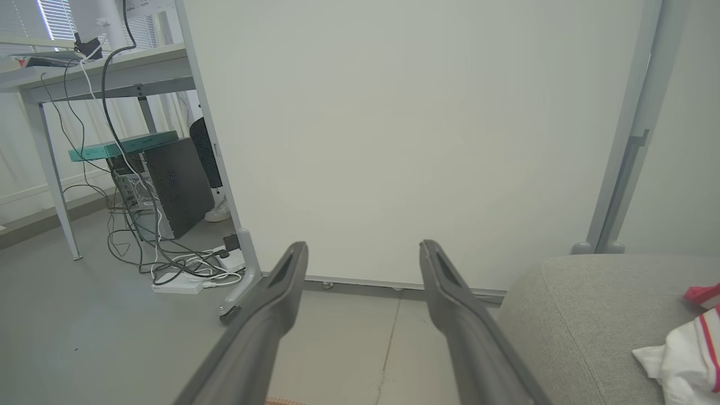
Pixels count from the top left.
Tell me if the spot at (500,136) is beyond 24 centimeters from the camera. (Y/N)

Y

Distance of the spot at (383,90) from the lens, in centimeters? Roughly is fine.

61 centimeters

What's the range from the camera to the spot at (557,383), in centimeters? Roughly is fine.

27 centimeters

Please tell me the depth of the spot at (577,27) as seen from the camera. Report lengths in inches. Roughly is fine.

19 inches

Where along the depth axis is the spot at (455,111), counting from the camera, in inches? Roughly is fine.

23 inches

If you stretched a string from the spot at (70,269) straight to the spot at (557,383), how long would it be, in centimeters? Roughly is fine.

173 centimeters

